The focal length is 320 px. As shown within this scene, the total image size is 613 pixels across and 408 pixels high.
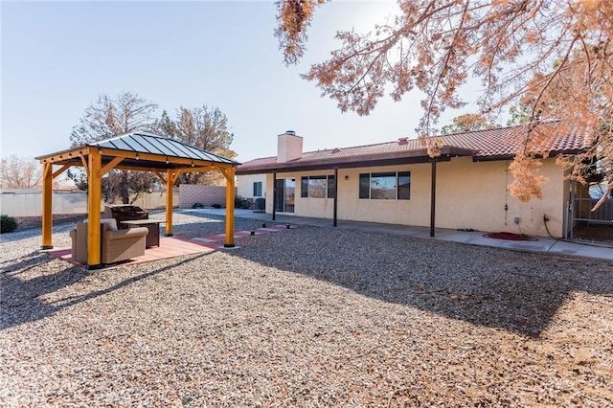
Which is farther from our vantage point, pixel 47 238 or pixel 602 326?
pixel 47 238

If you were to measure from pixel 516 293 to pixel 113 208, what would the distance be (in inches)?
350

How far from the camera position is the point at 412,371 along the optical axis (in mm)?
2551

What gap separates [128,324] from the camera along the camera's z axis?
3436mm

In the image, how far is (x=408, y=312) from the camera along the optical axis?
12.6 ft

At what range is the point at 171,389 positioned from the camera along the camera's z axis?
229cm

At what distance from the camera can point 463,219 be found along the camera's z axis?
1106 cm

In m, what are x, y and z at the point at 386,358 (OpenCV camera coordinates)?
(0.70, 1.34, 2.74)

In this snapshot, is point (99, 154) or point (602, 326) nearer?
point (602, 326)

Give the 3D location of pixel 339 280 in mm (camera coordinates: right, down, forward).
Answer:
(549, 1264, 5242)

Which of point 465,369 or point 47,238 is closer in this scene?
point 465,369

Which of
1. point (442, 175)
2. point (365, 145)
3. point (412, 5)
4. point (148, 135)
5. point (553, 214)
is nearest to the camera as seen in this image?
point (412, 5)

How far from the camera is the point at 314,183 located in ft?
51.3

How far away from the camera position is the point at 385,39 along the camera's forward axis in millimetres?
4645

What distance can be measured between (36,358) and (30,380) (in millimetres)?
388

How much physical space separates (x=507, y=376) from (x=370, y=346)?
109cm

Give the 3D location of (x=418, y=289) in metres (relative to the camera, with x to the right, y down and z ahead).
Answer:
(1.68, 1.29, 4.74)

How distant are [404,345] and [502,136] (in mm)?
10906

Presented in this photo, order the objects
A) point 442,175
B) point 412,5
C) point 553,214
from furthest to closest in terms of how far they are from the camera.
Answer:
point 442,175, point 553,214, point 412,5

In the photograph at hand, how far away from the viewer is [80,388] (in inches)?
90.3

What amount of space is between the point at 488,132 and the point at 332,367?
526 inches

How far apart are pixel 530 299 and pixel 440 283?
1.19 m

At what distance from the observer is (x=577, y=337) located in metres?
3.20
